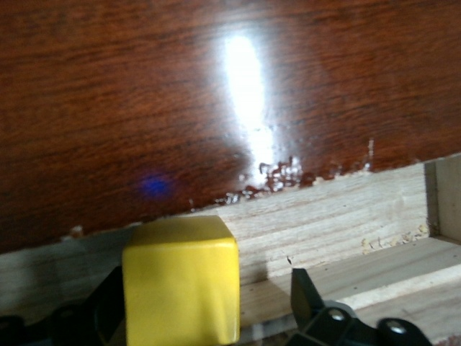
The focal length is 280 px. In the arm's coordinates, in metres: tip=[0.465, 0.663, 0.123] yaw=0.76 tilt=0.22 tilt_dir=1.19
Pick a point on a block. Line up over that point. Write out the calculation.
Block: pixel (181, 282)
Going straight down, the gripper lands at: (214, 275)
Gap right in the image ~ -0.021 m
Gap up in the image ~ 0.019 m, after correcting for the viewing angle (in raw pixels, the point is below the landing spot)
Image right, in the arm's axes = (cos(yaw), sin(yaw)) = (cos(0.76), sin(0.76)) = (0.725, 0.689)
Image up, in the arm's axes = (-sin(yaw), cos(yaw)) = (-0.689, 0.725)
Move = gap right * image right + gap up * image up = -0.021 * (0.725, 0.689) + 0.019 * (-0.689, 0.725) = (-0.028, -0.001) m
Goal = tip + move = (0.465, 0.663) + (-0.028, -0.001) = (0.437, 0.662) m
Distance to move = sqrt((-0.028)**2 + (-0.001)**2) = 0.028 m
Lined up before moving (within 0.02 m)? 0.028 >= 0.02, so no
